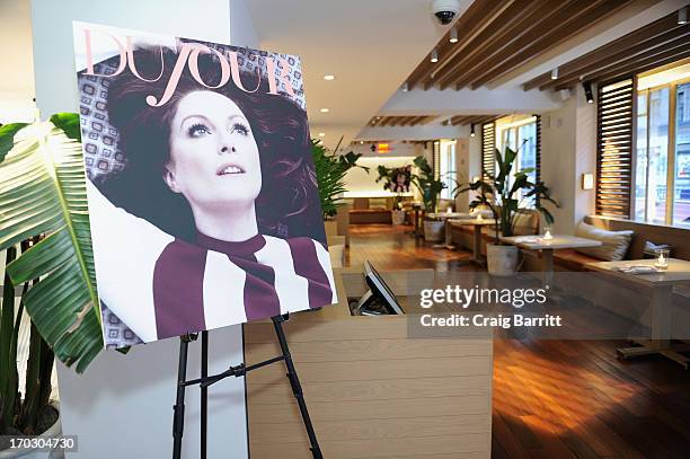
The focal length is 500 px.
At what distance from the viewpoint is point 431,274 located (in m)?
3.42

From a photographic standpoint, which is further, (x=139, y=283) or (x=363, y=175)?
(x=363, y=175)

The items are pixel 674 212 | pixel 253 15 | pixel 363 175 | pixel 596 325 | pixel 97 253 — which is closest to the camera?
pixel 97 253

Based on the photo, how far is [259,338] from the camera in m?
2.15

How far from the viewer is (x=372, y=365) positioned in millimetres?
2146

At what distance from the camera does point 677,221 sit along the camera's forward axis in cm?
578

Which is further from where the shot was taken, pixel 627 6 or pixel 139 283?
pixel 627 6

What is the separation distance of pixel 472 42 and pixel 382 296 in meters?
3.26

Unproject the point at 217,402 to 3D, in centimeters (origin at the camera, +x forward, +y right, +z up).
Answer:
(206, -52, -71)

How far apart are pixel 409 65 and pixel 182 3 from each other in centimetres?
275

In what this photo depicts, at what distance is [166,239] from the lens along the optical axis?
4.48ft

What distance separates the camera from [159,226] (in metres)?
1.36

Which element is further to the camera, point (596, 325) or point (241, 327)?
point (596, 325)

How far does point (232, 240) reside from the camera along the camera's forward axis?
147 cm

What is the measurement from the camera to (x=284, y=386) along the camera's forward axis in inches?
85.7

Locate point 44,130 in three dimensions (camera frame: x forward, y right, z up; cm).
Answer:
(155, -93, 31)

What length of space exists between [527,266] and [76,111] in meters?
6.83

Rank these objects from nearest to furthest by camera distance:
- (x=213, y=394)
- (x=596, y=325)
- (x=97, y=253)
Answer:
(x=97, y=253) < (x=213, y=394) < (x=596, y=325)

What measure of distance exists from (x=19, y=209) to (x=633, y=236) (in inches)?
236

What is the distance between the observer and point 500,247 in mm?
7234

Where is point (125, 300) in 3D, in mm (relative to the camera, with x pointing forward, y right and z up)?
(1269, -554, -179)

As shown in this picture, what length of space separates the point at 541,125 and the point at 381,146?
26.4 feet

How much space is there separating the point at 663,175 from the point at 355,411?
5.47 metres
